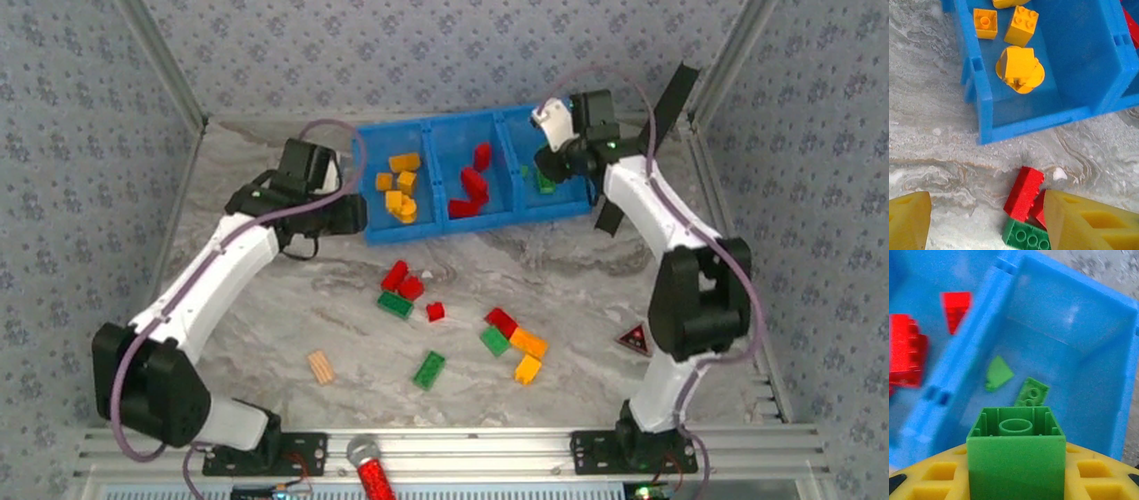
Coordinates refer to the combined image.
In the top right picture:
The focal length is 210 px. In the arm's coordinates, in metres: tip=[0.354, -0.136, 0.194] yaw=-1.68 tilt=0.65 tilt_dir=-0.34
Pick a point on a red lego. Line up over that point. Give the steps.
Red lego: at (1024, 193)
Spot straight below the gripper: (962, 176)
Gap right in the picture: about 0.071 m
Gap up in the picture: about -0.018 m
Picture right, in the arm's axes = (cos(yaw), sin(yaw)) = (cos(-1.68), sin(-1.68)) = (-0.109, -0.994)
Picture up, in the arm's axes = (-sin(yaw), cos(yaw)) = (0.994, -0.109)
Move = gap right * picture right + gap up * picture up = 0.071 * (-0.109, -0.994) + (-0.018) * (0.994, -0.109) = (-0.026, -0.069) m
Goal = tip + move = (0.354, -0.136) + (-0.026, -0.069) = (0.328, -0.205) m
Distance to move = sqrt((-0.026)^2 + (-0.069)^2) = 0.074 m
Lined up before the move (within 0.02 m)? 0.074 >= 0.02, so no
